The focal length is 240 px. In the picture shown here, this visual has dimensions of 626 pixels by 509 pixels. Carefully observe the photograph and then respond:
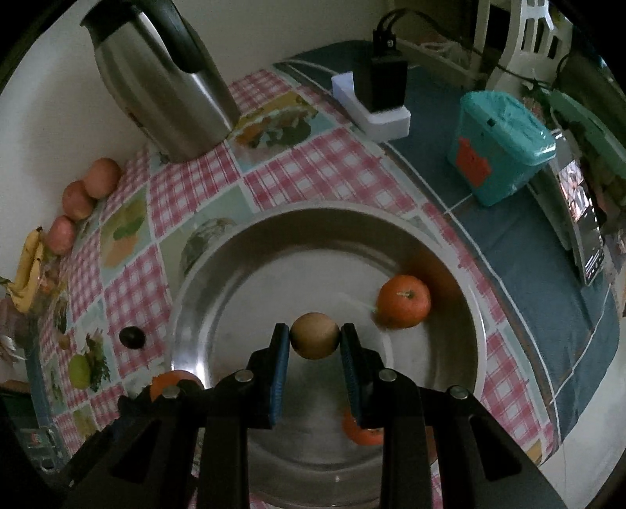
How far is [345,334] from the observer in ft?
0.36

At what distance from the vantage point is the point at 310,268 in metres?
0.19

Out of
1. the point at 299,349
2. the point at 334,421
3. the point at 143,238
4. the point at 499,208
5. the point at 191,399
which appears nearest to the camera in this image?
the point at 191,399

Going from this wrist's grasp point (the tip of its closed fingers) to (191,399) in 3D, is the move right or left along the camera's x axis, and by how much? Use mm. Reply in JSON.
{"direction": "left", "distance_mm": 44}

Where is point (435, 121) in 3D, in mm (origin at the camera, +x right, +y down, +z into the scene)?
(145, -174, 216)

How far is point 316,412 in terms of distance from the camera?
0.519 feet

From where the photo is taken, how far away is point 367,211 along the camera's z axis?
0.16 metres

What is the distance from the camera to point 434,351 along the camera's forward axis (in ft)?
0.50

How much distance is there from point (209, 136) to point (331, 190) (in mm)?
177

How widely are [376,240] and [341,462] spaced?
17.4cm

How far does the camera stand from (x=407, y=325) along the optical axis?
0.15 metres

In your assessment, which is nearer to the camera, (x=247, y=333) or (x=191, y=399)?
(x=191, y=399)

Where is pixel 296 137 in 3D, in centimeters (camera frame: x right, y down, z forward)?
(-1.7, -14.4, 23.5)

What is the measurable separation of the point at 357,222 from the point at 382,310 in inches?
2.52

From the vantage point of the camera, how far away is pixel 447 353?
14.4 cm

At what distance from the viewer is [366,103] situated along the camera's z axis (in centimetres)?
18.9

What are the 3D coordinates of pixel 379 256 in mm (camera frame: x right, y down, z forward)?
(51, -10, 176)

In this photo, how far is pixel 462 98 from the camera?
0.13m

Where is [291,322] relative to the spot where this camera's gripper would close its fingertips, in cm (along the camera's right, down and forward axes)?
(-1.7, 0.4, 5.3)

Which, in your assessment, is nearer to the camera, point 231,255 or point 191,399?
point 191,399

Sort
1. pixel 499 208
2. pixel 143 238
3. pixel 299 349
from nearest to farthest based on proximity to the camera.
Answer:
pixel 299 349, pixel 499 208, pixel 143 238

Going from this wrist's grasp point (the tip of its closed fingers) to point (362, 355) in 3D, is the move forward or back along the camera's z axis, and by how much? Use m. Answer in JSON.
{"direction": "back", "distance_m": 0.037}

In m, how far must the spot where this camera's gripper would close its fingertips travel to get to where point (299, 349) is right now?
0.01

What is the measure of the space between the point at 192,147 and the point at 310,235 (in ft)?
0.67

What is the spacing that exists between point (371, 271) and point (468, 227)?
10.0 centimetres

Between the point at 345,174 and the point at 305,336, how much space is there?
15.7 centimetres

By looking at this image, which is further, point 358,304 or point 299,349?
point 358,304
